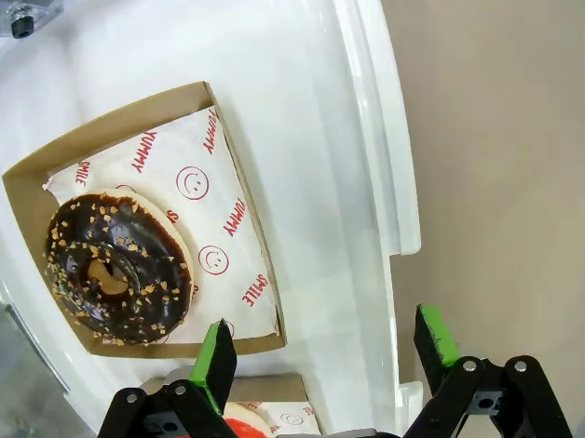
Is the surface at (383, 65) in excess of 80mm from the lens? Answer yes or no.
Yes.

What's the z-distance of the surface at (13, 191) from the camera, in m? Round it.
0.15m.

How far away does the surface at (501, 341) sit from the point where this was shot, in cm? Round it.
20cm.

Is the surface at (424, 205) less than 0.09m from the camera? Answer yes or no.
No.

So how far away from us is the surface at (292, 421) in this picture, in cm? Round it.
23cm.

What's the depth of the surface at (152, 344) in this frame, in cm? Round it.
18cm.

